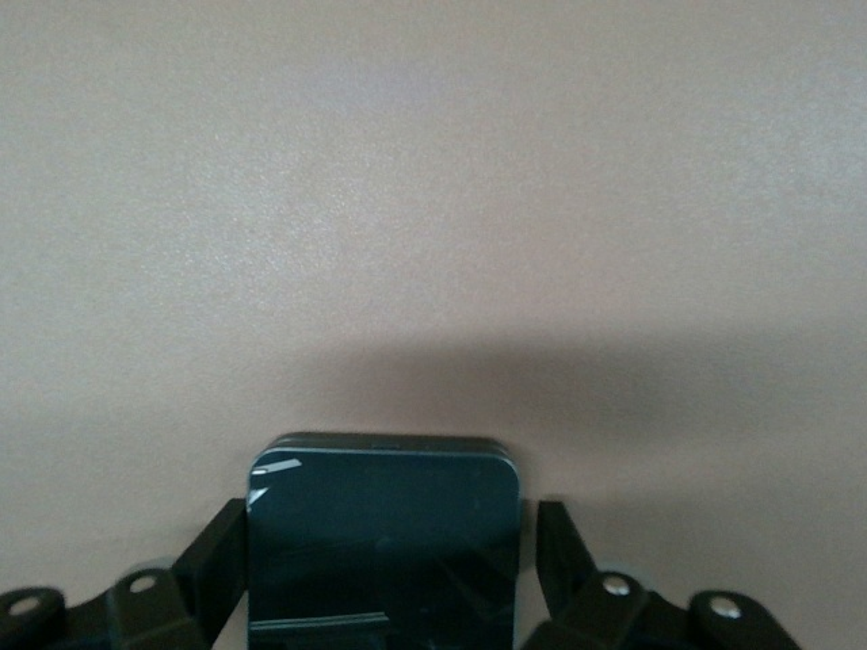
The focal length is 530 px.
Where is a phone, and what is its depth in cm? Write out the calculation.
Position in the image: (384, 538)
Edges: (248, 541), (518, 541)
Span in pixels = 518 - 248 = 270 px
Real span ~ 7.1 cm
Distance = focal length * real span / span in pixels = 530 * 7.1 / 270 = 13.9 cm
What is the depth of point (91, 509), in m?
0.153
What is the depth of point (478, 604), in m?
0.138
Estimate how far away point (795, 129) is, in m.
0.148
